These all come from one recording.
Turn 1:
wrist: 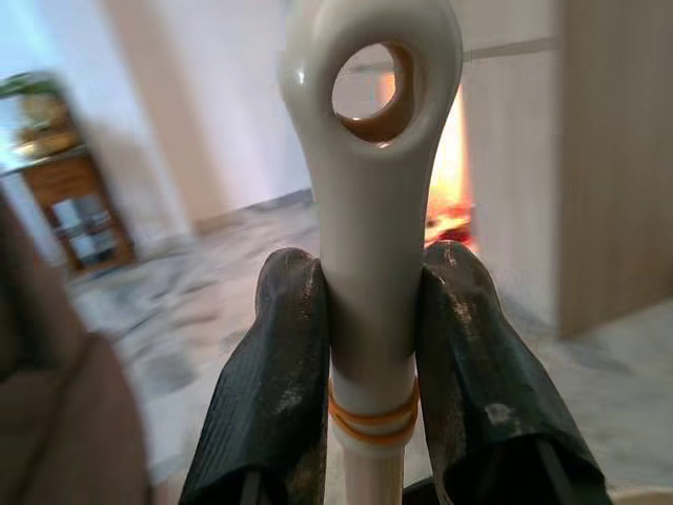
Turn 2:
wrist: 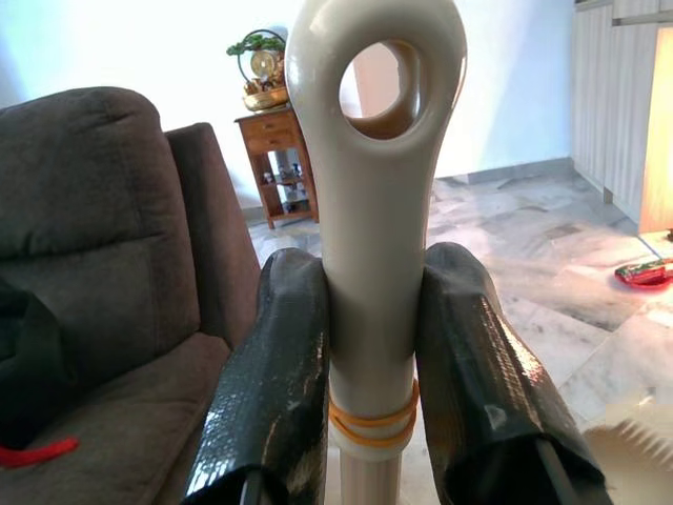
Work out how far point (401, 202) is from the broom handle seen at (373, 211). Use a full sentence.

The 3D distance between point (401, 202) and the broom handle seen at (373, 211) comes to 0.5 centimetres.

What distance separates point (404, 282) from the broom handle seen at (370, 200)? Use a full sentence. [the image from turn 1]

The estimated distance from the broom handle seen at (370, 200) to point (404, 282) is 1.9 centimetres.

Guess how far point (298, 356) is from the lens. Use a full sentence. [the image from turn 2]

The estimated depth of point (298, 356) from the camera is 6.3 centimetres.

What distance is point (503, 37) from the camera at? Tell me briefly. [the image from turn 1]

The camera's distance to point (503, 37) comes out to 91.4 centimetres.

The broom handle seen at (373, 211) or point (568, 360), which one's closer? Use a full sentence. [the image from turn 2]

Of point (568, 360) and the broom handle seen at (373, 211), the lower depth value goes to the broom handle seen at (373, 211).

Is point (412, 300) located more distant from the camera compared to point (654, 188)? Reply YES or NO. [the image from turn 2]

NO

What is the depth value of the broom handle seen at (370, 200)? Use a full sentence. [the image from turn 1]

The depth of the broom handle seen at (370, 200) is 7.0 centimetres.

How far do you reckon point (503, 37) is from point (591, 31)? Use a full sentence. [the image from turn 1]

A straight line from point (503, 37) to point (591, 31) would be 18.1 centimetres long.

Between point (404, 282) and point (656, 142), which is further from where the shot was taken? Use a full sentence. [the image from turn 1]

Between point (656, 142) and point (404, 282), the object deeper in the scene is point (656, 142).

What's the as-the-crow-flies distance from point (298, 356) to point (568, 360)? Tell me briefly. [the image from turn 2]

As the crow flies, point (298, 356) to point (568, 360) is 120.7 centimetres.

